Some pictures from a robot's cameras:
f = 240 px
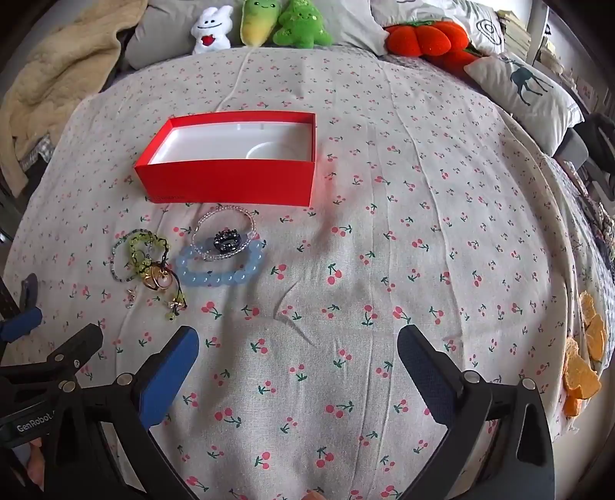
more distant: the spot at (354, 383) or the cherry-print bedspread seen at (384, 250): the cherry-print bedspread seen at (384, 250)
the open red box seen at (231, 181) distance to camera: 20 cm
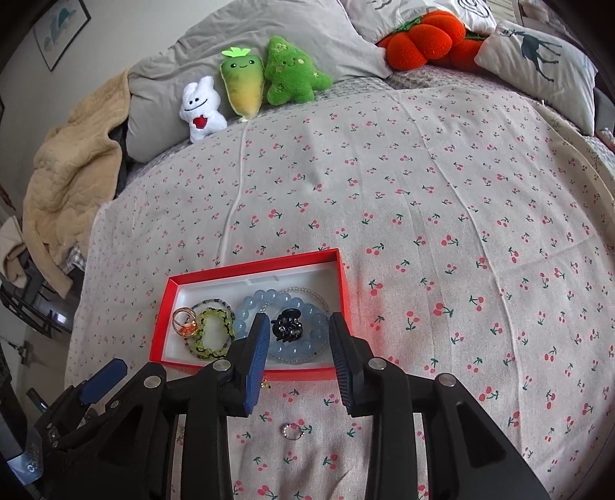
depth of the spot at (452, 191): 23 cm
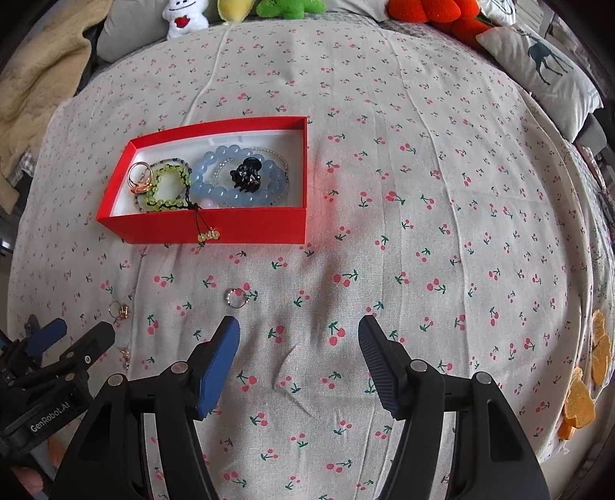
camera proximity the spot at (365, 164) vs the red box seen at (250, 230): the red box seen at (250, 230)
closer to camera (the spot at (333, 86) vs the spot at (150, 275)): the spot at (150, 275)
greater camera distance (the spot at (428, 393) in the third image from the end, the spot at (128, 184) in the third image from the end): the spot at (128, 184) in the third image from the end
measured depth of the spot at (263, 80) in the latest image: 25 cm
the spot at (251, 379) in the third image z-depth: 15 cm
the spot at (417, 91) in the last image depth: 26 cm
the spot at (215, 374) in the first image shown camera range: 14 cm
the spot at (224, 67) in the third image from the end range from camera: 35 cm
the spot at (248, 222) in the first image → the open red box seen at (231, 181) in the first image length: 4 cm
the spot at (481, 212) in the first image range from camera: 23 cm
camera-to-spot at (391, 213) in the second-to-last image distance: 24 cm
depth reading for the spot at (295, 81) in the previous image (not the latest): 45 cm
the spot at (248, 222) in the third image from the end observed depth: 22 cm
